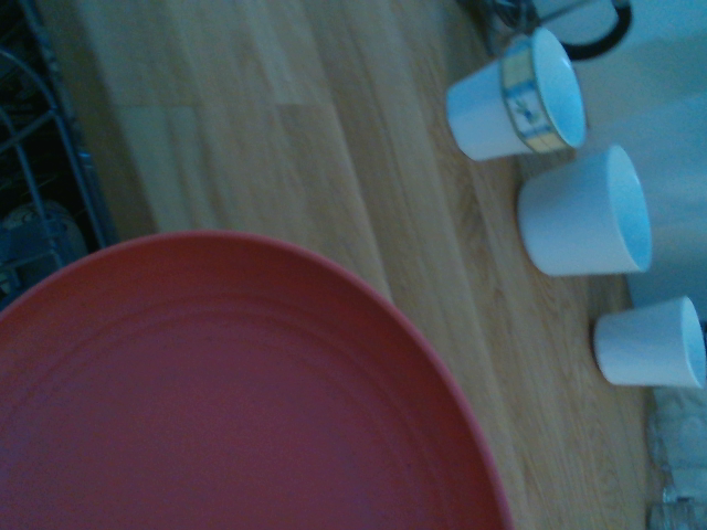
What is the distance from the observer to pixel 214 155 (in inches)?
12.71

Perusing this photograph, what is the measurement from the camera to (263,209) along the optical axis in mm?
341

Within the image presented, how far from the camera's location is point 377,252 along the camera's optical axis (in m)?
0.408

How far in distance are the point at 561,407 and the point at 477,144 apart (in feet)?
0.767

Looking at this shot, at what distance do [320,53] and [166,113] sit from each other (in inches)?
5.12

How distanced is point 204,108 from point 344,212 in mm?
104

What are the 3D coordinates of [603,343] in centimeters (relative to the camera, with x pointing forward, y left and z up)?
(64.9, -23.9, -8.2)

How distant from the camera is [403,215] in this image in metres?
0.439

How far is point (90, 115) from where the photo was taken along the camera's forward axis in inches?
10.83

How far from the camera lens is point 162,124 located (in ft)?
0.993

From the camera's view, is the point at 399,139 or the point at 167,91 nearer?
the point at 167,91

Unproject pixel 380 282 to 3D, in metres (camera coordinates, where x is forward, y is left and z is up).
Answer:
(0.405, -0.016, -0.014)

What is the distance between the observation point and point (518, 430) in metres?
0.502

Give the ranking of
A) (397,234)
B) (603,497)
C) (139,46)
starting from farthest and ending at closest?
(603,497), (397,234), (139,46)

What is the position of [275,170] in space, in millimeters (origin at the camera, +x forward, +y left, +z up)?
(354, 42, 47)

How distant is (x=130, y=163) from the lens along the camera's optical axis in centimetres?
28.5

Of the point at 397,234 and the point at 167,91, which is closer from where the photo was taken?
the point at 167,91

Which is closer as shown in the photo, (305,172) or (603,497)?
(305,172)

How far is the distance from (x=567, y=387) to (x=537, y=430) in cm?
8.0

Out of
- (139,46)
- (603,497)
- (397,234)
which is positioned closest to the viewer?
(139,46)

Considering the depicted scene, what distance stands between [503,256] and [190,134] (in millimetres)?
305

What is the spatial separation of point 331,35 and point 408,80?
0.266ft

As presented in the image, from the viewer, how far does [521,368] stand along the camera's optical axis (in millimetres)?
521
